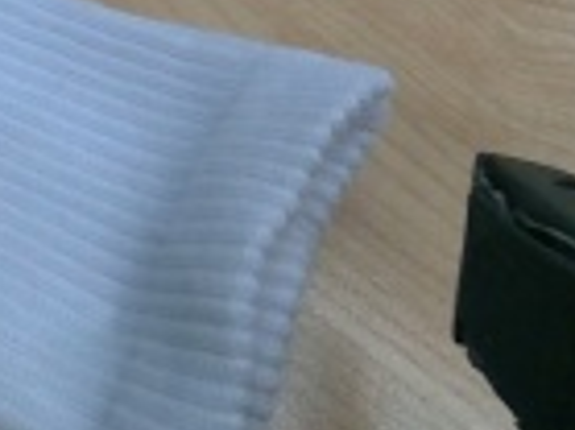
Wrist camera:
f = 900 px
Distance (the ribbed cuff at [217, 270], the spot at [515, 328]) ... 4.0cm
sensor-to-ribbed cuff at [217, 270] distance ... 12.0cm
the spot at [159, 68] depth (from camera) ... 14.3cm
3D distance between the spot at [43, 76] and the spot at [55, 295] ... 3.7cm
the spot at [515, 328] distance to camera ... 9.5cm
the spot at [556, 121] depth from viewpoint ... 16.7cm
distance camera to the spot at [217, 320] ... 11.8cm
